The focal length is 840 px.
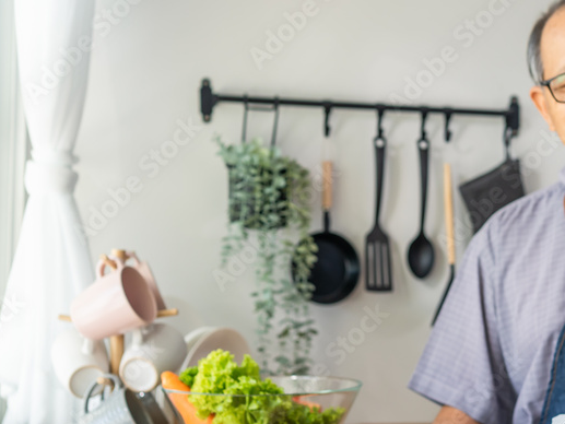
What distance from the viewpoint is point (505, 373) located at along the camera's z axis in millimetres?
1329

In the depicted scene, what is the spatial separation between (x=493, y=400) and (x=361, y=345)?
78cm

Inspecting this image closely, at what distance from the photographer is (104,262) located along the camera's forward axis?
4.91 feet

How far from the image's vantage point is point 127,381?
1407mm

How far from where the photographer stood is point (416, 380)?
1.34 metres

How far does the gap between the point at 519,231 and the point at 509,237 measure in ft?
0.07

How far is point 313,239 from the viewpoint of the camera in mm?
2035

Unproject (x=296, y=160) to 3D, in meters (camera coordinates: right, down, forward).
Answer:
(0.04, -0.13, 2.05)

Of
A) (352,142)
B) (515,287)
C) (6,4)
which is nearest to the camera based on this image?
(515,287)

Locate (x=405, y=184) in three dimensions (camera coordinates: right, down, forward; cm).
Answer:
(31, -7, 211)

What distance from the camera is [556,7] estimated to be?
1351 millimetres

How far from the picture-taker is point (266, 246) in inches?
77.7

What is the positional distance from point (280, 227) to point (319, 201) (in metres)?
0.15

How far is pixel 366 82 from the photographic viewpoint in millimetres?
2106

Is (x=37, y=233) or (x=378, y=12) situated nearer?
(x=37, y=233)

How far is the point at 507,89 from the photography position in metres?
2.16

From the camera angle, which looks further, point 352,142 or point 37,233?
point 352,142

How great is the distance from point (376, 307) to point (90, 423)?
94 centimetres

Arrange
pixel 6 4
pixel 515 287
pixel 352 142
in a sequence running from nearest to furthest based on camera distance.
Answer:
1. pixel 515 287
2. pixel 6 4
3. pixel 352 142

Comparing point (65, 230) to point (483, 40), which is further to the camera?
point (483, 40)

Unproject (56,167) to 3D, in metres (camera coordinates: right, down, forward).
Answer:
(-0.41, -0.08, 1.59)

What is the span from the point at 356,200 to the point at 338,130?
0.59 feet

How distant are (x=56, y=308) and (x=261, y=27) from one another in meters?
0.89
